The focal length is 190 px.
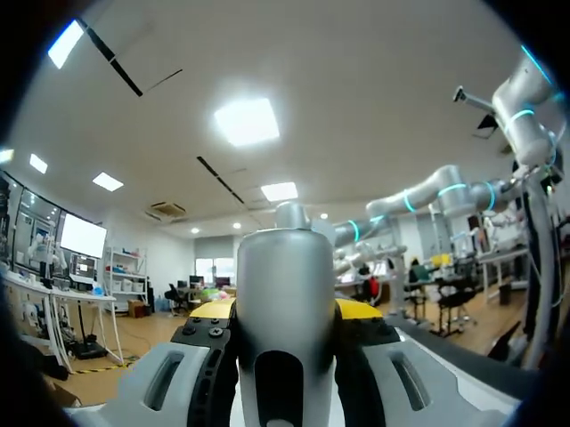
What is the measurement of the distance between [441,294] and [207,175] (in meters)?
3.87

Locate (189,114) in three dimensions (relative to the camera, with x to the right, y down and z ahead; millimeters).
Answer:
(-1076, -1140, 1582)

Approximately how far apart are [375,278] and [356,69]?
4314mm

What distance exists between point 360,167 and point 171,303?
18.382ft

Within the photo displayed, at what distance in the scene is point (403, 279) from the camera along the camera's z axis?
197.1 cm

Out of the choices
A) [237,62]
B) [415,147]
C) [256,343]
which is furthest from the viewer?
[415,147]

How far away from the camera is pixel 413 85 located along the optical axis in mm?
1297

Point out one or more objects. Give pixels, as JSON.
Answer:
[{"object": "probe", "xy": [285, 294]}]

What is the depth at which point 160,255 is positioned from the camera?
4.39 metres

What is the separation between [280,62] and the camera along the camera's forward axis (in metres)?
1.21

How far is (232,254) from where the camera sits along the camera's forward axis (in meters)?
5.27

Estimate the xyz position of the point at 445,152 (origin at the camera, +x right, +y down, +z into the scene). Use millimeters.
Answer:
(2740, -1194, 2304)

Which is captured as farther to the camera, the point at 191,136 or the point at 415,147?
the point at 415,147

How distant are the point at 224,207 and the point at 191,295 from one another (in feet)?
8.45

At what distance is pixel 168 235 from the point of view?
4.80 meters

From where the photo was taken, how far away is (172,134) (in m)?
1.79

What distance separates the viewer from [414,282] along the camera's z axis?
209.3cm

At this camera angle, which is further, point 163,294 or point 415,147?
point 163,294
